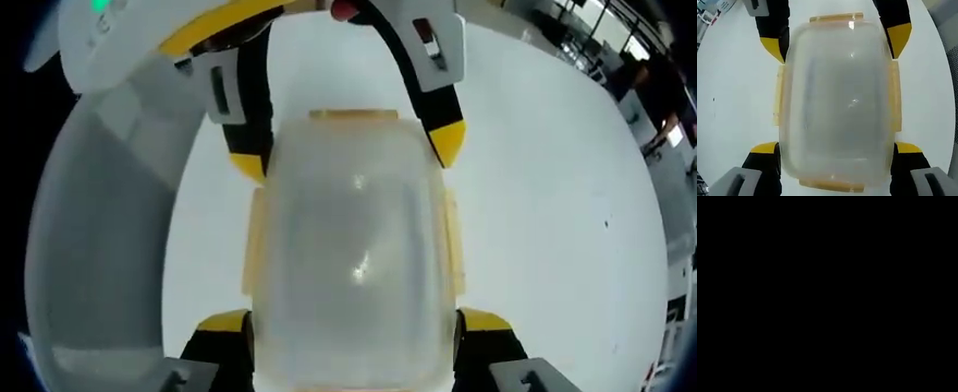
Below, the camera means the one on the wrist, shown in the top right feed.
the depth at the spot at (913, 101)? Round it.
It's 15 cm away.
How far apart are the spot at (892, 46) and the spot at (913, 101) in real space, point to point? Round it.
Straight line: 11 cm.
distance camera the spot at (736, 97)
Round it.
24 cm or so.
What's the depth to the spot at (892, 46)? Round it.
The camera is 8 cm from the spot at (892, 46).
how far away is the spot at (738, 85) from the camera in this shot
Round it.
It's roughly 25 cm from the lens.
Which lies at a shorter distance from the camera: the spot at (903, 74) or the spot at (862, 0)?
It looks like the spot at (903, 74) is nearer.
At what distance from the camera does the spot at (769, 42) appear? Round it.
It's roughly 10 cm from the lens.
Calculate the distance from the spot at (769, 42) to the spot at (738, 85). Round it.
Estimated: 22 cm.
